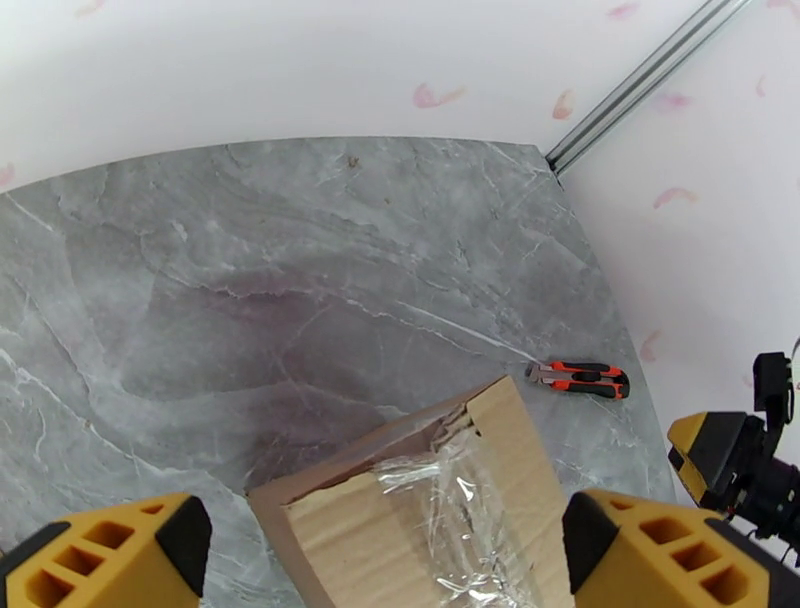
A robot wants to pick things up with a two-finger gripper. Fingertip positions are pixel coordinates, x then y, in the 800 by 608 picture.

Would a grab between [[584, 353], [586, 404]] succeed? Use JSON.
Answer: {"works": true}

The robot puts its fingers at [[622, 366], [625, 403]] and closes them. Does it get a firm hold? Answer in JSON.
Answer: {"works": false, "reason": "slips"}

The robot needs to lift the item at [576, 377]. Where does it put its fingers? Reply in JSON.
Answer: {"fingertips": [[583, 356], [585, 402]]}

